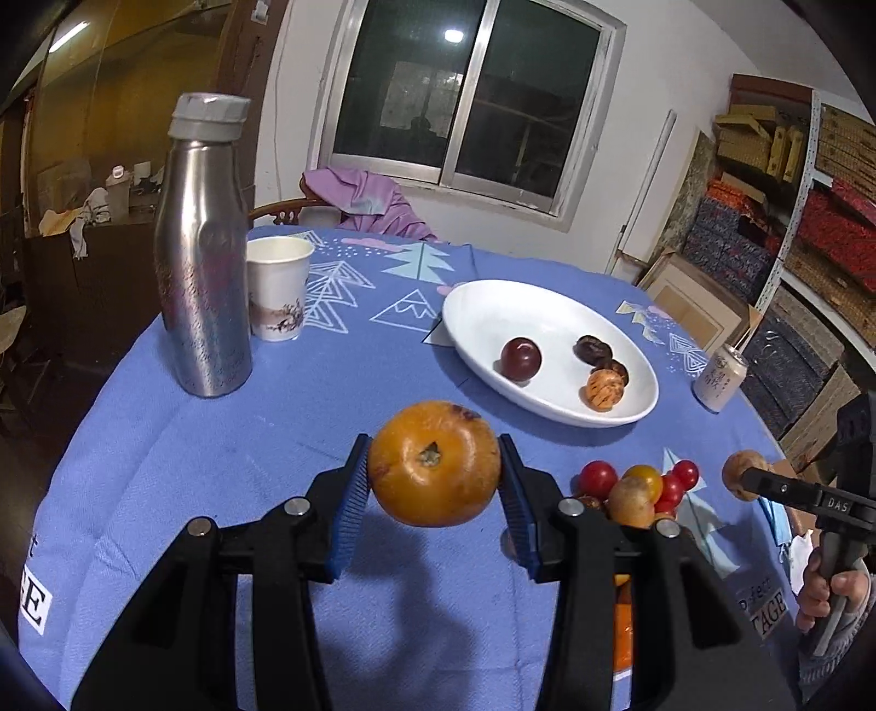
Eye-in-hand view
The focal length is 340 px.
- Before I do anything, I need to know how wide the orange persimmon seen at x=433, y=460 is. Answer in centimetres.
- ~4.2 cm
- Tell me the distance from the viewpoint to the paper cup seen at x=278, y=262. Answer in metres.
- ~0.245 m
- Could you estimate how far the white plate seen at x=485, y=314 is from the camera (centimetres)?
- ~39.8 cm
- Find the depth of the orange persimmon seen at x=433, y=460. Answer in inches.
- ~3.9 in
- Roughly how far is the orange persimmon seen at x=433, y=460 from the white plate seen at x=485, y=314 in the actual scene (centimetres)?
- ~31.7 cm
